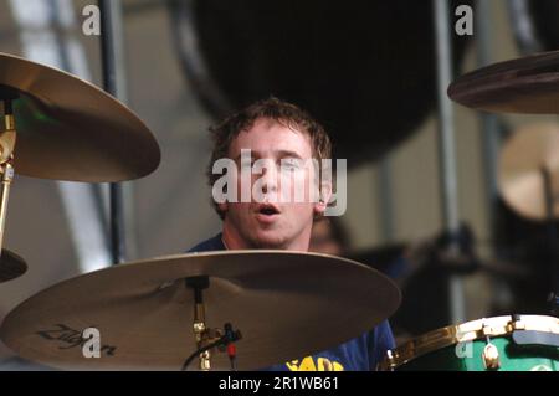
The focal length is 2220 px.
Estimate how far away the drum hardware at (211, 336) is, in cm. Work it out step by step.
Edges: (206, 276), (201, 370)
Actual span ≈ 18.0 cm
Span in the image = √((206 - 201)² + (370 - 276)²) = 94 px
Distance from the camera = focal length · actual span / span in the image = 2220 · 18.0 / 94 = 425.1 cm
